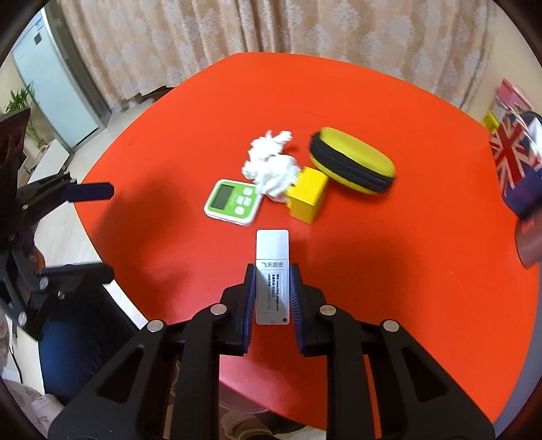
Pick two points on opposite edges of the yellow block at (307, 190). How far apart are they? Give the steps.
Actual size ≈ 4.2 cm
Endpoints: (295, 218), (317, 170)
Size in pixels = sqrt((317 - 295)^2 + (218 - 170)^2) = 53 px
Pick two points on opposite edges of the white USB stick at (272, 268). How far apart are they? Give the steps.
Actual size ≈ 5.7 cm
Endpoints: (272, 229), (272, 325)
Size in pixels = 325 - 229 = 96 px
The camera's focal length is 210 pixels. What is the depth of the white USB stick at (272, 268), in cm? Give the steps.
Depth = focal length * actual size / size in pixels = 210 * 5.7 / 96 = 12.5 cm
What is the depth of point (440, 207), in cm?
16.2
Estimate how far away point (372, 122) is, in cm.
22.7
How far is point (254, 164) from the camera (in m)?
0.182
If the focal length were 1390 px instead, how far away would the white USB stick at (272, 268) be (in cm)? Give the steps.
Depth = focal length * actual size / size in pixels = 1390 * 5.7 / 96 = 82.5 cm
